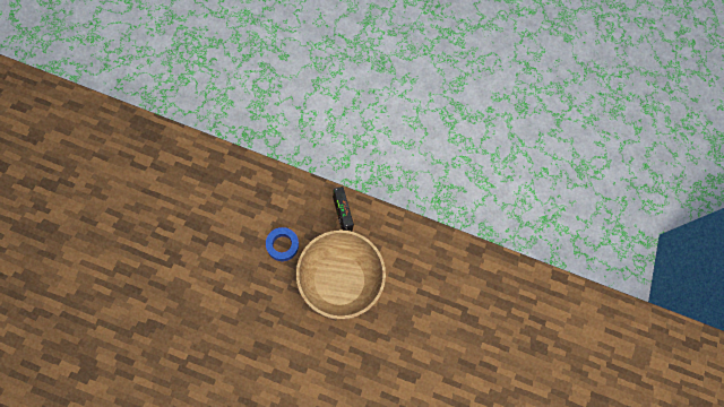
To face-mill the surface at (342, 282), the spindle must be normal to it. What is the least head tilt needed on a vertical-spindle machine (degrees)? 0
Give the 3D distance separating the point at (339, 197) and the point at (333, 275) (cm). 13
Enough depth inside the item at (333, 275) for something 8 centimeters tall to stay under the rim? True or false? False.
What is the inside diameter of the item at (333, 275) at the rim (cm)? 13
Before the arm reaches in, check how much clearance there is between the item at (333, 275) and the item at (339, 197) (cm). 1
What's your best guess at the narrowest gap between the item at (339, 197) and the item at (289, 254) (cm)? 8
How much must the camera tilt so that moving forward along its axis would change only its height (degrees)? 20
